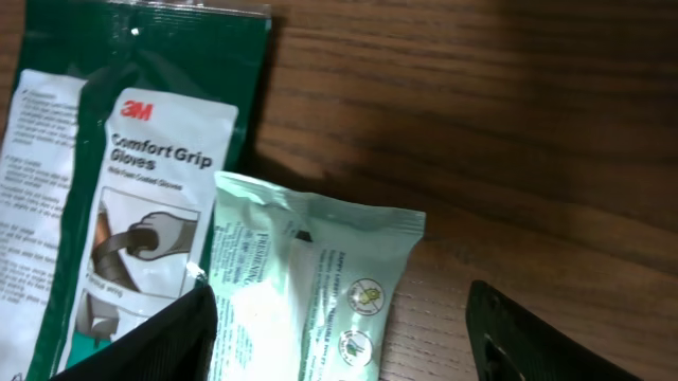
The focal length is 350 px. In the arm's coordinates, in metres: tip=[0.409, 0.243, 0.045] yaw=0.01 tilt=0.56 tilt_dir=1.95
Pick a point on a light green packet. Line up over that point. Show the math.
Light green packet: pixel (311, 250)
Where the gripper would land: (353, 293)
Offset right in the picture ≈ -0.016 m
Offset up in the picture ≈ 0.014 m
Picture right, in the arm's axes = (cos(yaw), sin(yaw)) = (cos(0.01), sin(0.01)) = (1.000, 0.010)
Picture up, in the arm's axes = (-sin(yaw), cos(yaw)) = (-0.010, 1.000)
Move = offset right × picture right + offset up × picture up = -0.016 × (1.000, 0.010) + 0.014 × (-0.010, 1.000) = (-0.016, 0.014) m
New position = tip + move = (0.409, 0.243) + (-0.016, 0.014) = (0.393, 0.257) m
Distance to move = √((-0.016)² + 0.014²) = 0.021 m
Lined up before moving (within 0.02 m)? 0.021 ≥ 0.02, so no
